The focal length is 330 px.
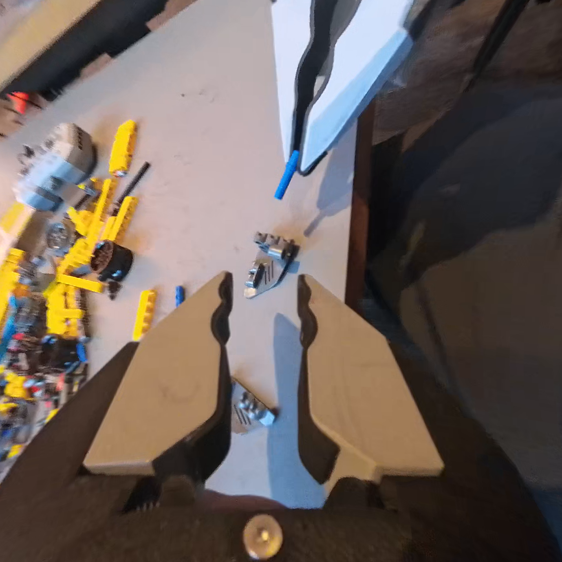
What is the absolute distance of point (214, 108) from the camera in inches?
11.40

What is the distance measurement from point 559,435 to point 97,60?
72.1 centimetres

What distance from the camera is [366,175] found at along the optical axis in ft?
0.686

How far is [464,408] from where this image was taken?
0.703ft

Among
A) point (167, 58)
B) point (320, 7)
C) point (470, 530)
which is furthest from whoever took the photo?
point (167, 58)

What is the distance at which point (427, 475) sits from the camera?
6.0 cm

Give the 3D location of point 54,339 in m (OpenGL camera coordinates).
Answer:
(-0.193, -0.050, -0.267)

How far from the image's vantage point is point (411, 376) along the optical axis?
8.3cm

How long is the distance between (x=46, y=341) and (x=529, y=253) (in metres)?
0.364

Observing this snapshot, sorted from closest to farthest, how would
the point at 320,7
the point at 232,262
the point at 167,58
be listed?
the point at 320,7, the point at 232,262, the point at 167,58

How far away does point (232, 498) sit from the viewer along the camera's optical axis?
6.26 inches

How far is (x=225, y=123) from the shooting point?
274mm

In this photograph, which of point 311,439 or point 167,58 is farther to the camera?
point 167,58

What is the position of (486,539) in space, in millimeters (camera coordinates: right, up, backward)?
(33, -42, -51)

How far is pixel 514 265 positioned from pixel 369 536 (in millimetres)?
221

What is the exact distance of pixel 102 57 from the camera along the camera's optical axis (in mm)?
535

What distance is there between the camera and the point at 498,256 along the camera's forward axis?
0.733 ft

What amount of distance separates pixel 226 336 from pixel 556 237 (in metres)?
0.211

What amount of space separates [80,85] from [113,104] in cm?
13.3

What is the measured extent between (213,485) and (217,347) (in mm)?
123

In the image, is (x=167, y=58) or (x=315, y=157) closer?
(x=315, y=157)

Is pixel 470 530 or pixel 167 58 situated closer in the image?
pixel 470 530

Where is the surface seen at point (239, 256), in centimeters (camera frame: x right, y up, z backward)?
(-2.9, 1.5, -21.8)
